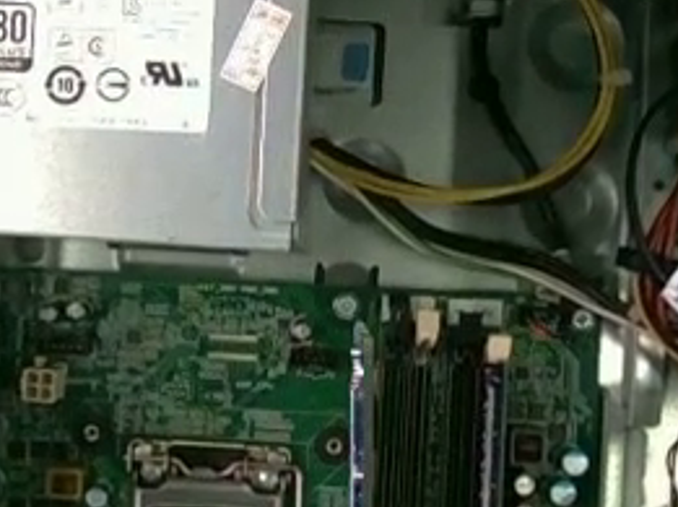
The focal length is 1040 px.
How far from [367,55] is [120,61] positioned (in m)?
0.162

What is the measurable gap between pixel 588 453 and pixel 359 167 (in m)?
0.112

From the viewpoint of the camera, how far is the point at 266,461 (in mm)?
314

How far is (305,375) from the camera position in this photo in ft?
1.039

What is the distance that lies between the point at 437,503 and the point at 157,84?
18.1cm

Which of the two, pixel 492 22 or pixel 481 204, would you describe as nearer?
pixel 481 204

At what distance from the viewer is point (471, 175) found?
0.327 m

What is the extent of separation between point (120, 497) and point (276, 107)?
17.8 cm

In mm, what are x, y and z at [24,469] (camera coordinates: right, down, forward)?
(-97, 66, 314)

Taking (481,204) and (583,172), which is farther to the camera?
(583,172)

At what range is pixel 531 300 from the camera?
31.7 centimetres

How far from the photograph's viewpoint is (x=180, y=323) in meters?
0.316

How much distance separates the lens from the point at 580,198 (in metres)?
0.326

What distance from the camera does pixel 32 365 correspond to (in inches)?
12.39

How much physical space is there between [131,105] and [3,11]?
27 millimetres

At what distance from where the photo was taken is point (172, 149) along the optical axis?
0.175m

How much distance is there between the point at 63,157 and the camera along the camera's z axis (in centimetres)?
17.5

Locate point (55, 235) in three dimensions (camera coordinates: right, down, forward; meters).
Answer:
(-0.049, -0.003, 0.176)

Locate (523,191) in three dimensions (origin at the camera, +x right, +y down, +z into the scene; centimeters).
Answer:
(5.2, -1.8, 29.2)

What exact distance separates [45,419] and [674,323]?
0.189m
